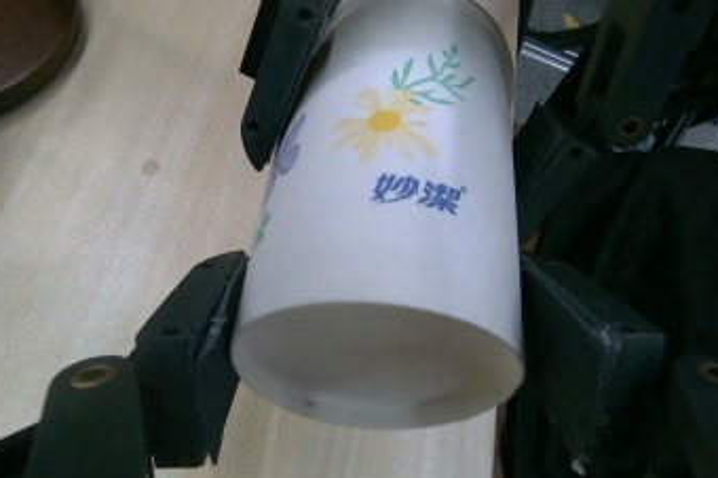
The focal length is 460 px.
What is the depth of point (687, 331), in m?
0.230
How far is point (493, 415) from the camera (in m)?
0.175
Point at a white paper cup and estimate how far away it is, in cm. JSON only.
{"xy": [374, 345], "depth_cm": 7.4}
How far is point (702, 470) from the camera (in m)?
0.049
